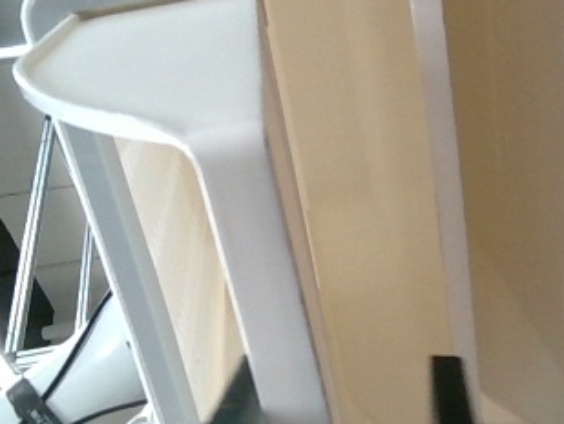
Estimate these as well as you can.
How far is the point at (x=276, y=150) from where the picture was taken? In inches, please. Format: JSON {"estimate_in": 5.1}
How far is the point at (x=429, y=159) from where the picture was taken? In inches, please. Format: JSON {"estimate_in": 11.3}
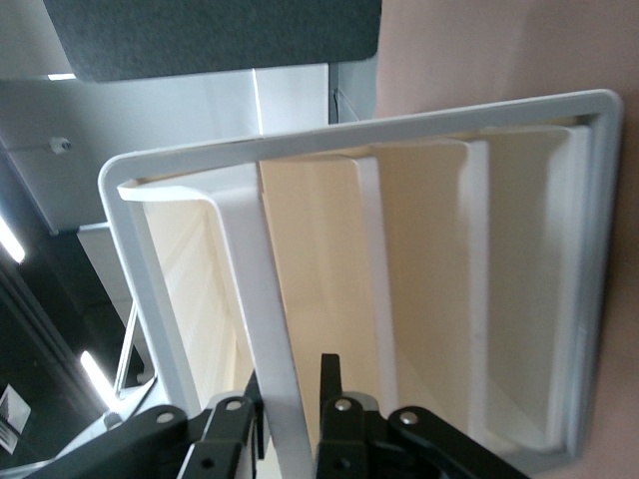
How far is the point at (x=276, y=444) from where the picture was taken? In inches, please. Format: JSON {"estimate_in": 5.2}
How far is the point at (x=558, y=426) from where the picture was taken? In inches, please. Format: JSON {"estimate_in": 11.8}
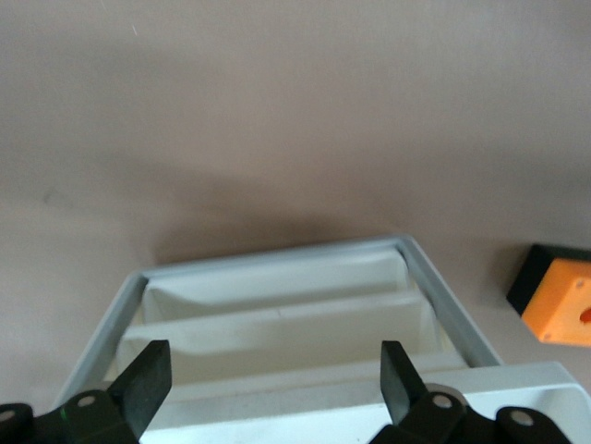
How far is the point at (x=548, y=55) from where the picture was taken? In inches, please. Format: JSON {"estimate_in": 11.3}
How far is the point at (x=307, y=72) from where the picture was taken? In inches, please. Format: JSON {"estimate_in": 11.4}
